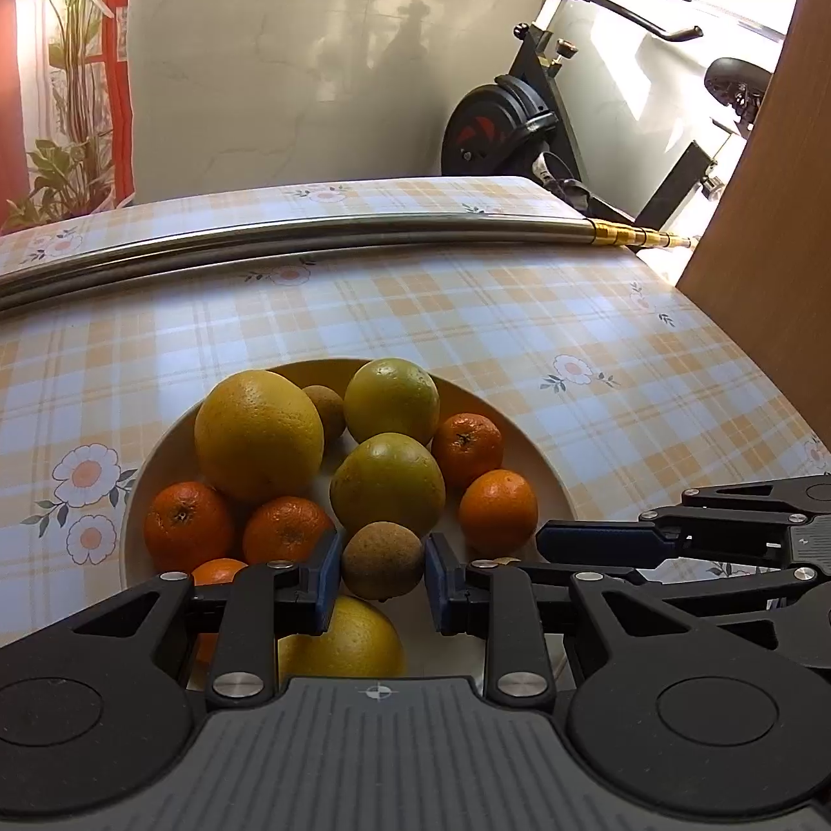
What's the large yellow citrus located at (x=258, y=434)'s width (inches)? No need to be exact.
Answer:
2 inches, roughly.
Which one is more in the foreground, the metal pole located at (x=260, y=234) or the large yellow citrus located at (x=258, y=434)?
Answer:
The closer one is the large yellow citrus.
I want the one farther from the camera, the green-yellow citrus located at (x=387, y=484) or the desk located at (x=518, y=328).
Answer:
It would be the desk.
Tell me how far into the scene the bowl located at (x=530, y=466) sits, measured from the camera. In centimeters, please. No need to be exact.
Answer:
Estimated at 23 centimeters.
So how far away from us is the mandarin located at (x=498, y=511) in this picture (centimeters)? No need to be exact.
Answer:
Maybe 20 centimeters.
